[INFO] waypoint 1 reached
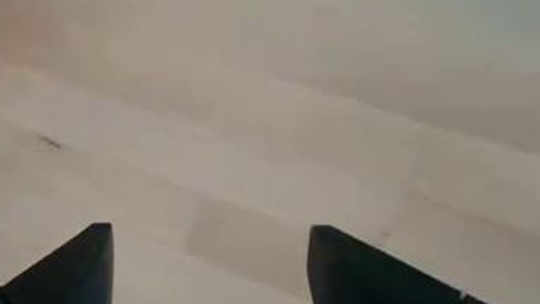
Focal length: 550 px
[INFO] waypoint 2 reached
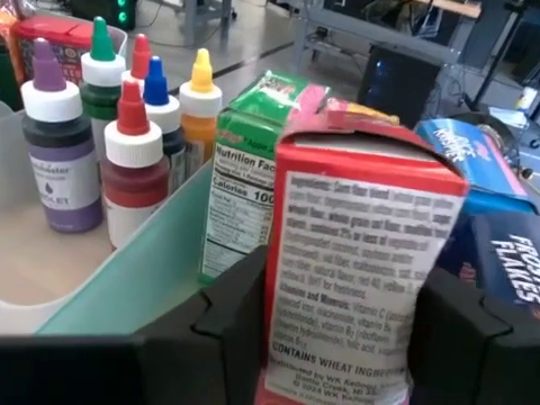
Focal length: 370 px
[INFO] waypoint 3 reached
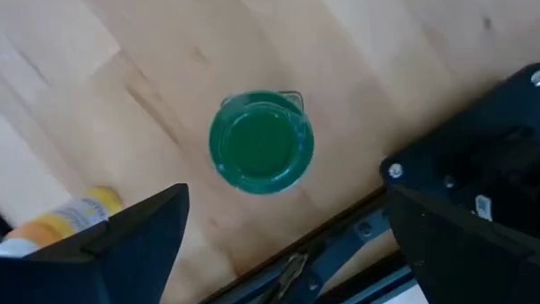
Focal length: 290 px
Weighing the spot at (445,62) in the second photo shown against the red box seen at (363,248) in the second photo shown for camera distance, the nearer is the red box seen at (363,248) in the second photo shown.
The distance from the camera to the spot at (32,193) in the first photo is 410 mm.
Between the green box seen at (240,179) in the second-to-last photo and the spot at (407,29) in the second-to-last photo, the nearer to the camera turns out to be the green box seen at (240,179) in the second-to-last photo.
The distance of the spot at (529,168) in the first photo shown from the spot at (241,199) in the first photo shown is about 177 mm.
